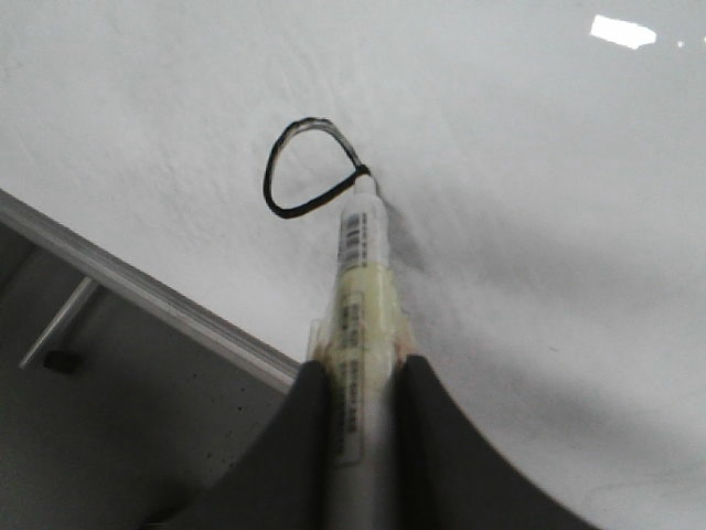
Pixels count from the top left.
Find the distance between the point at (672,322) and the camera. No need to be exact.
About 6 inches from the camera.
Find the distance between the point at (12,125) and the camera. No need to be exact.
About 10 inches from the camera.
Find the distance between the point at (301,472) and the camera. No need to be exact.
About 3 inches from the camera.
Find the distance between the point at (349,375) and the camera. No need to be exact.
About 4 inches from the camera.
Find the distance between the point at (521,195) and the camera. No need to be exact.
About 6 inches from the camera.
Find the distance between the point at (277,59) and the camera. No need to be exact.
About 7 inches from the camera.
